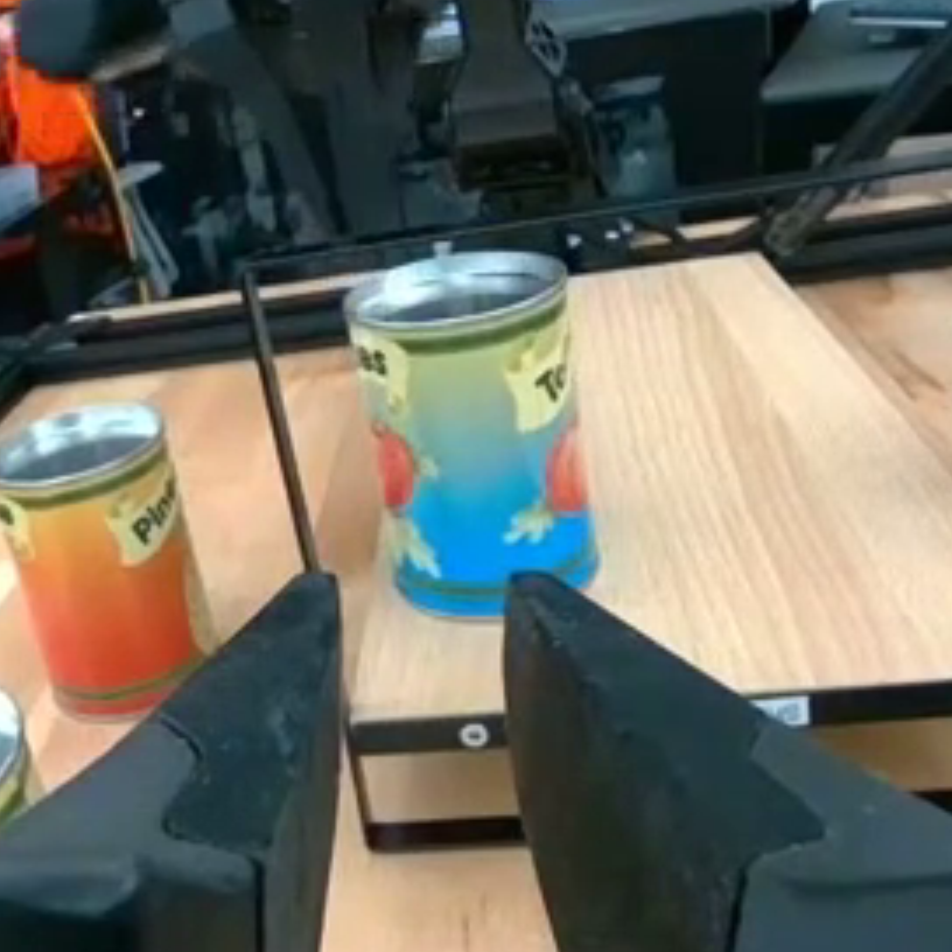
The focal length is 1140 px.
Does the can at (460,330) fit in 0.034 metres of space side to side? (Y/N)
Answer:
N
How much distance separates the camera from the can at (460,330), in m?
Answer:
The can at (460,330) sits about 0.314 metres away.
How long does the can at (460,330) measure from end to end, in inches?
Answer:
Roughly 4.4 inches at its longest.
